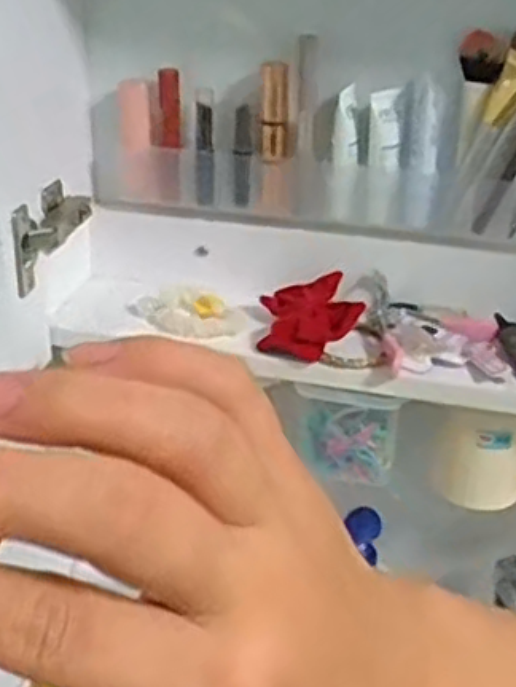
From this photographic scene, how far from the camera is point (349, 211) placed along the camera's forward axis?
64.6 cm

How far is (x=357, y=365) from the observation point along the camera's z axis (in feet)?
1.98

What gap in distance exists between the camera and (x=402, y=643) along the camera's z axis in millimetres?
235

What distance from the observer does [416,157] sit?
620 millimetres

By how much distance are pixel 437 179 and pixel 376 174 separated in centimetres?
4.3

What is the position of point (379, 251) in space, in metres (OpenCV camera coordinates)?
(0.091, -0.070, 0.661)

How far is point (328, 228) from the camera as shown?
65.7 centimetres

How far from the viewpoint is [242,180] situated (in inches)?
25.75

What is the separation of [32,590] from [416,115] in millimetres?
523

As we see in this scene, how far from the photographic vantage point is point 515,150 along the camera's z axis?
2.018ft

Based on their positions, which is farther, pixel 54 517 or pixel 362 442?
pixel 362 442

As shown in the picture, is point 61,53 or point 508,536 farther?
point 508,536

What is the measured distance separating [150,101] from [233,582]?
53.5cm

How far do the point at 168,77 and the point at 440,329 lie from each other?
0.879ft

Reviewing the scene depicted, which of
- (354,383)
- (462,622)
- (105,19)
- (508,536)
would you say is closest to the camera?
(462,622)

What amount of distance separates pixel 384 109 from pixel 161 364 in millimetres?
462

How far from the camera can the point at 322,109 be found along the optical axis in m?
0.62

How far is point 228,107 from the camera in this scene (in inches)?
25.08

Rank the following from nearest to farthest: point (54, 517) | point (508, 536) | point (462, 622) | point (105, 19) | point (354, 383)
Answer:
point (54, 517)
point (462, 622)
point (354, 383)
point (105, 19)
point (508, 536)

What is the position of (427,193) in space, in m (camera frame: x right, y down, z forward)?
(0.121, -0.108, 0.631)

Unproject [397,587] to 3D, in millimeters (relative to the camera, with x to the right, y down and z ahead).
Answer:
(38, 66, 249)

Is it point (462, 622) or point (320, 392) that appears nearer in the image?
point (462, 622)

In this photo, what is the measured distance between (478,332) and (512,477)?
0.362 ft
